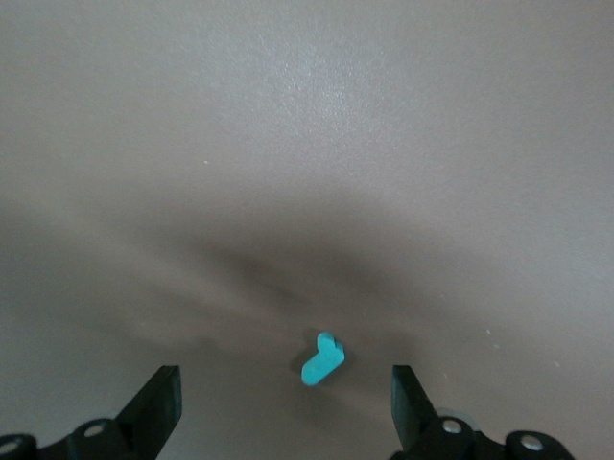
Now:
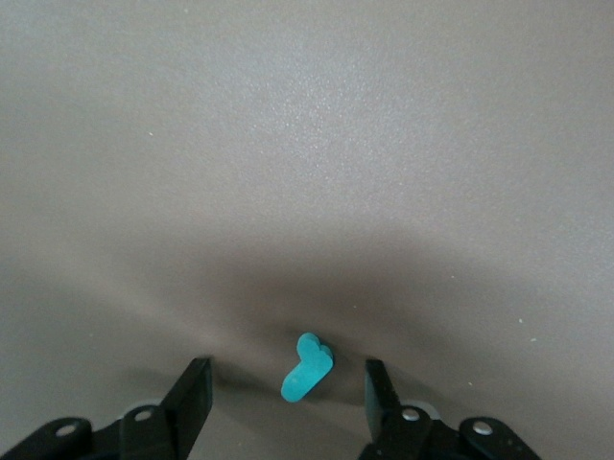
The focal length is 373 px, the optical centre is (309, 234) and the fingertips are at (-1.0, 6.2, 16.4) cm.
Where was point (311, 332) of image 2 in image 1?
[327, 330]
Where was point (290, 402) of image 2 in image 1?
[308, 385]
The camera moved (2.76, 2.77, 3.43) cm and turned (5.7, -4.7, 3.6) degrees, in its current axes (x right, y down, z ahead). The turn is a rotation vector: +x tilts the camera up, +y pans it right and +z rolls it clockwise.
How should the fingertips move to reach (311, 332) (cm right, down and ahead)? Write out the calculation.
In image 1: (327, 330)
Lens distortion: small
Corrected for the turn = (327, 330) rotated by (-5.7, 4.7, -3.6) degrees = (366, 369)
Parallax in x = 366 - 311 = 55 px
Pixels from centre = 366 - 309 = 57 px
Depth = (focal length · move right - pixels from centre · move ahead) / parallax = (373 · 2.76 - 57 · 3.43) / 55 = (1029.48 - 195.51) / 55 = 833.97 / 55 = 15.2 cm
Right of the camera = (x - centre x) · depth / focal length = (311 - 309) · 15.2 / 373 = 0.1 cm
Down from the camera = (y - centre y) · depth / focal length = (332 - 234) · 15.2 / 373 = 4.0 cm
Offset = (right, down, depth) - fingertips = (0.1, 4.0, 15.2) - (-1.0, 6.2, 16.4) = (1.1, -2.2, -1.2) cm
Between the fingers? no
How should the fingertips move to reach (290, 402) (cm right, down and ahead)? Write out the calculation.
In image 1: (308, 385)
Lens distortion: small
Corrected for the turn = (308, 385) rotated by (-5.7, 4.7, -3.6) degrees = (351, 430)
Parallax in x = 351 - 290 = 61 px
Pixels from centre = 351 - 309 = 42 px
Depth = (focal length · move right - pixels from centre · move ahead) / parallax = (373 · 2.76 - 42 · 3.43) / 61 = (1029.48 - 144.06) / 61 = 885.42 / 61 = 14.5 cm
Right of the camera = (x - centre x) · depth / focal length = (290 - 309) · 14.5 / 373 = -0.7 cm
Down from the camera = (y - centre y) · depth / focal length = (402 - 234) · 14.5 / 373 = 6.5 cm
Offset = (right, down, depth) - fingertips = (-0.7, 6.5, 14.5) - (-1.0, 6.2, 16.4) = (0.3, 0.3, -1.9) cm
Between the fingers? yes
